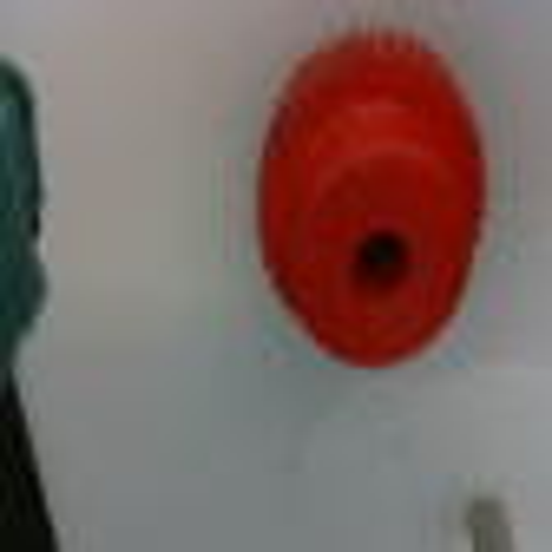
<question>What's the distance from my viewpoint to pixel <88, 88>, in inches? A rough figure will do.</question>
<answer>Around 9 inches.</answer>
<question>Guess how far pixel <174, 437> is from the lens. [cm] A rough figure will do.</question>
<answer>Around 31 centimeters.</answer>
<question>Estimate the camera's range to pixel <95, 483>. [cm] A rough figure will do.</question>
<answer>Around 33 centimeters.</answer>
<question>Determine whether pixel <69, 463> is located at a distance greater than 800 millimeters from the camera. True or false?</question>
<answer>False.</answer>
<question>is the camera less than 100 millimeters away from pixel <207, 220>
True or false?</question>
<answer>False.</answer>
